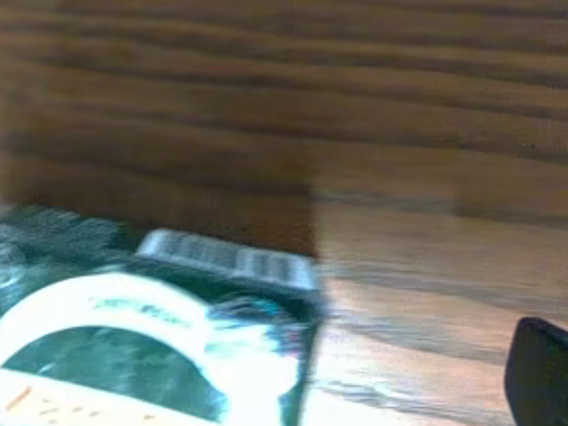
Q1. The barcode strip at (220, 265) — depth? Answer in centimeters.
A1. 10.8cm.

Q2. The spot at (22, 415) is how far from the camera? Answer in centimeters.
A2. About 10.5cm.

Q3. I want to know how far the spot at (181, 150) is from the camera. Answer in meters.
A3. The spot at (181, 150) sits about 0.124m away.

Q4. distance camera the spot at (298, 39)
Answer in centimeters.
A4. Estimated at 12.1cm.

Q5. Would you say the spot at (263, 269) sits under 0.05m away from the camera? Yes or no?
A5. no

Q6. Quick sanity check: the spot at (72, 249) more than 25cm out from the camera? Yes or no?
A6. no

